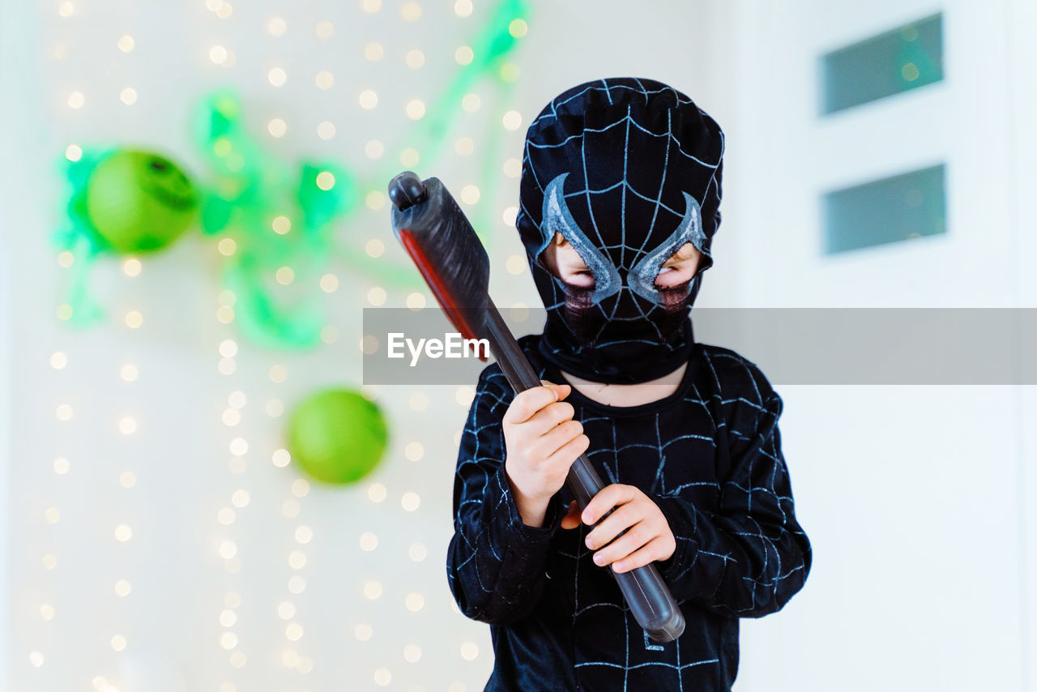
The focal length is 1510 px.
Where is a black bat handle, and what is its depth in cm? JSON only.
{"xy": [588, 487], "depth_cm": 107.0}
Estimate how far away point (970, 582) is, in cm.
165.3
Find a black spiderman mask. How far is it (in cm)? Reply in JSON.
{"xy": [619, 223], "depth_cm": 116.7}
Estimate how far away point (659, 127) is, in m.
1.190
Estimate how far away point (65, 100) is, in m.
1.686
